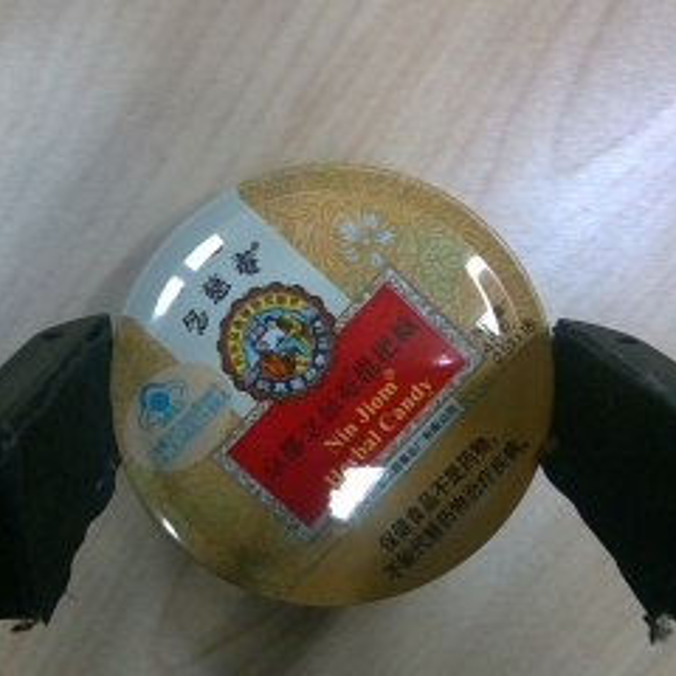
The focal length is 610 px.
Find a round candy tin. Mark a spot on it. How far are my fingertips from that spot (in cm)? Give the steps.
Where the fingertips would meet: pixel (325, 379), depth ~ 11.4 cm
Round candy tin: pixel (333, 364), depth ~ 8.5 cm
Ahead = object depth - fingertip depth = 8.5 - 11.4 = -2.9 cm
Right of the fingertips ~ -0.1 cm
Down from the fingertips ~ -0.4 cm
Total distance = sqrt(ahead**2 + right**2 + down**2) = sqrt((-2.9)**2 + (-0.1)**2 + (-0.4)**2) = 2.9 cm
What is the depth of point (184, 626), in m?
0.123
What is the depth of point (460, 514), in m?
0.088
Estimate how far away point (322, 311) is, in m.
0.085
